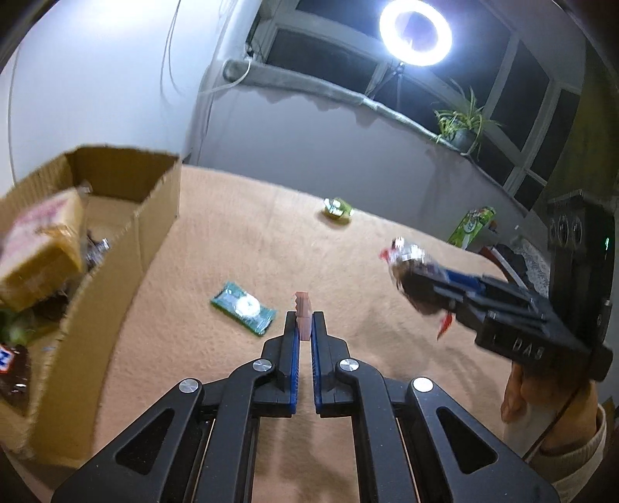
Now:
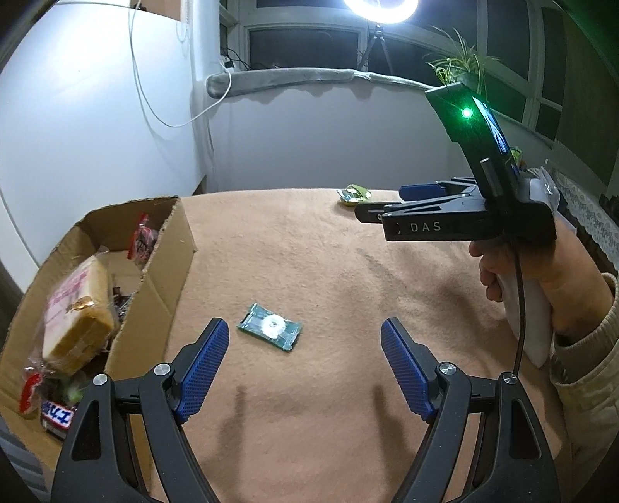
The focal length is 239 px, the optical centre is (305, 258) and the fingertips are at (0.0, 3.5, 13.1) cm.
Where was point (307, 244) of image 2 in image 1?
[288, 240]
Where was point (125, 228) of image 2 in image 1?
[113, 173]
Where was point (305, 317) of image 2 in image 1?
[279, 306]
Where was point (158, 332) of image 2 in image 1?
[127, 287]
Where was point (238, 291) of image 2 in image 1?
[215, 266]
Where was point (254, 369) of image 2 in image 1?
[224, 347]
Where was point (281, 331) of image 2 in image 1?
[255, 314]
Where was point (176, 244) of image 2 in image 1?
[167, 203]
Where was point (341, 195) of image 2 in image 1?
[326, 205]
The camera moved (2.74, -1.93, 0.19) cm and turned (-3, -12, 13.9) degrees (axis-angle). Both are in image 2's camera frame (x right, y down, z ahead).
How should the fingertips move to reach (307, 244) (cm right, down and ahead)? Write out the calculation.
Match in image 1: (288, 240)
Lens distortion: small
Corrected for the turn = (288, 240) rotated by (3, 12, -13.9) degrees = (332, 226)
Shift in x = 332 − 307 = 25 px
Pixels from centre = 332 − 305 = 27 px
Depth = (focal length × move right − pixels from centre × move ahead) / shift = (239 × 2.74 − 27 × 0.19) / 25 = (654.86 − 5.13) / 25 = 649.73 / 25 = 26.0 cm
Right of the camera = (x − centre x) × depth / focal length = (307 − 305) × 26.0 / 239 = 0.2 cm
Down from the camera = (y − centre y) × depth / focal length = (244 − 258) × 26.0 / 239 = -1.5 cm
From the fingertips = (right, down, depth) − fingertips = (0.2, -1.5, 26.0) − (0.0, 3.5, 13.1) = (0.2, -5.0, 12.9) cm
Is that point where the fingertips would close? no
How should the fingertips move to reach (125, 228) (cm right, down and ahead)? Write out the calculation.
Match in image 1: (113, 173)
Lens distortion: too large to triangulate
Depth ≈ 22.3 cm
Right of the camera ≈ -21.4 cm
Down from the camera ≈ -3.6 cm
From the fingertips = (right, down, depth) − fingertips = (-21.4, -3.6, 22.3) − (0.0, 3.5, 13.1) = (-21.4, -7.1, 9.2) cm
Is that point where the fingertips would close? no
